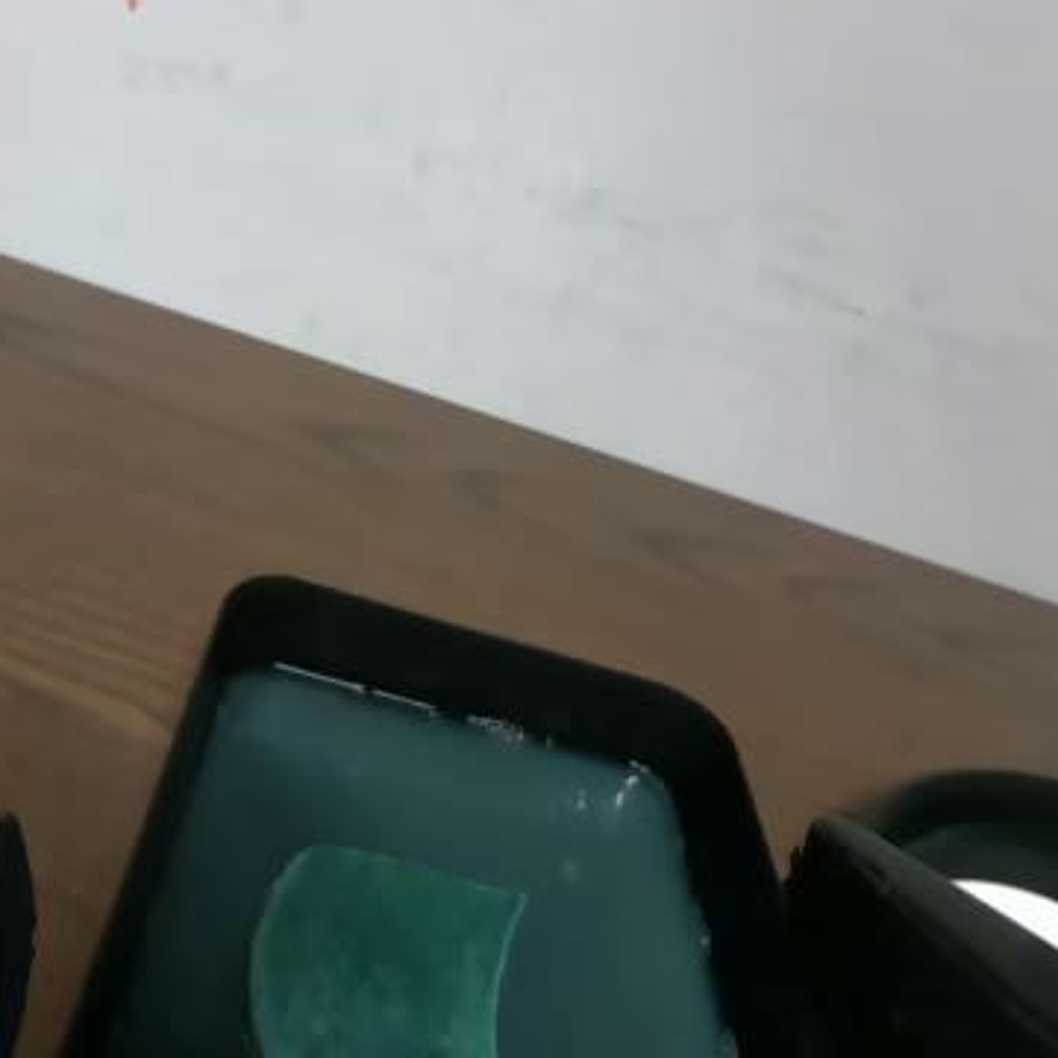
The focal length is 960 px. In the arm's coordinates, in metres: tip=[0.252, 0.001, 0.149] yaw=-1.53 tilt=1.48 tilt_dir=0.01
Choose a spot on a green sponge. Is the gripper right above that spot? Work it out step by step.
Green sponge: pixel (383, 936)
Going straight down, the gripper lands: below the picture
Offset right in the picture ≈ 0.037 m
Offset up in the picture ≈ 0.090 m
Picture right, in the arm's axes = (cos(yaw), sin(yaw)) = (cos(-1.53), sin(-1.53)) = (0.041, -0.999)
Picture up, in the arm's axes = (-sin(yaw), cos(yaw)) = (0.999, 0.041)
Move = offset right * picture right + offset up * picture up = 0.037 * (0.041, -0.999) + 0.090 * (0.999, 0.041) = (0.091, -0.033) m
Target = tip + move = (0.252, 0.001) + (0.091, -0.033) = (0.343, -0.032) m
Length of the move = sqrt(0.091^2 + (-0.033)^2) = 0.097 m
Lined up (within 0.02 m)? 0.097 >= 0.02, so no
